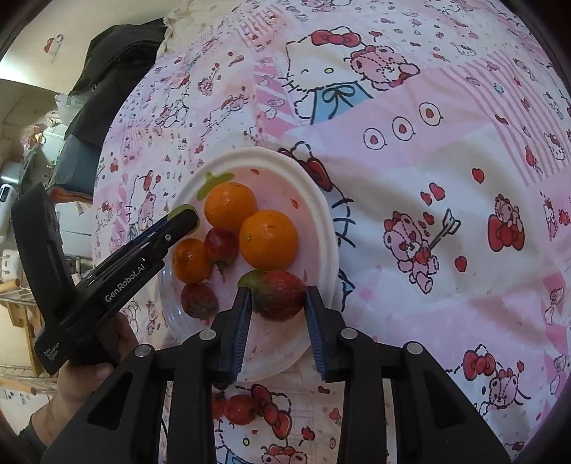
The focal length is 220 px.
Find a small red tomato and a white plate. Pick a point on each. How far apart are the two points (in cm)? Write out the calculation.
Small red tomato: at (223, 247), depth ~ 18.0 cm
White plate: at (280, 184), depth ~ 16.7 cm
Offset in the image plane ~ 6.8 cm
Depth offset = 18.0 - 16.7 = 1.3 cm
Distance = sqrt(offset in the image plane**2 + depth offset**2) = sqrt(6.8**2 + 1.3**2) = 6.9 cm
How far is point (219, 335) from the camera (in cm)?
7.6
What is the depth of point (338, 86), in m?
0.140
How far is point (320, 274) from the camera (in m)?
0.135
